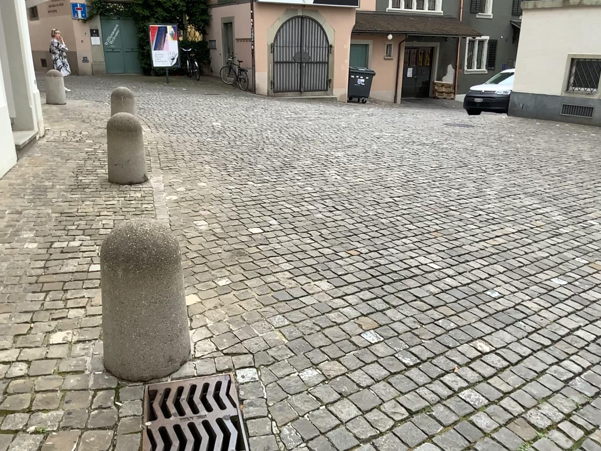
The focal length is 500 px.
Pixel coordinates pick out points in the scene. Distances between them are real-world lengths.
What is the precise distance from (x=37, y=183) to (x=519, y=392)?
15.2 feet

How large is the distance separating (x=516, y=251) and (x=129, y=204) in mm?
3340

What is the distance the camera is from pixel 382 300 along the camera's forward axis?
3068mm

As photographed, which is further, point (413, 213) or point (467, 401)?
point (413, 213)

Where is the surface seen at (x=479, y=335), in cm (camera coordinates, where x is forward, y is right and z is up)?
(278, 102, -61)

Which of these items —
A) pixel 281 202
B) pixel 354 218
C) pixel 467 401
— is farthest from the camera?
pixel 281 202

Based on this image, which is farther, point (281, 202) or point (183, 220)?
point (281, 202)

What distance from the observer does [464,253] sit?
3939 mm

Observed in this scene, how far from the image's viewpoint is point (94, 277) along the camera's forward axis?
3.12 m

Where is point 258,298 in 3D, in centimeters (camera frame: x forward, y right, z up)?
(297, -22, -43)

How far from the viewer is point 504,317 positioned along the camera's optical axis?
301cm

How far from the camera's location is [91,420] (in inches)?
77.4

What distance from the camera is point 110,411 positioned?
2029 mm

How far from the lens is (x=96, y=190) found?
4.80m

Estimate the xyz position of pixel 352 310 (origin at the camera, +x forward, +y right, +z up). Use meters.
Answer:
(2.93, 0.33, -0.49)

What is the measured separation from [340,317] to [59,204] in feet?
9.47

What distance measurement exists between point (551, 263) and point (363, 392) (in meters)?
2.43

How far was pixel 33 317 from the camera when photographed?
2.65 meters

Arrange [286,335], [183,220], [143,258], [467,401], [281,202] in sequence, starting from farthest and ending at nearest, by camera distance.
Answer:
[281,202]
[183,220]
[286,335]
[467,401]
[143,258]

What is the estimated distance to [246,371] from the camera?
7.63ft

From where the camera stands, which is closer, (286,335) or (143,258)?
(143,258)

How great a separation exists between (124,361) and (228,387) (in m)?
0.48

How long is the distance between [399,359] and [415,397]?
0.28 m
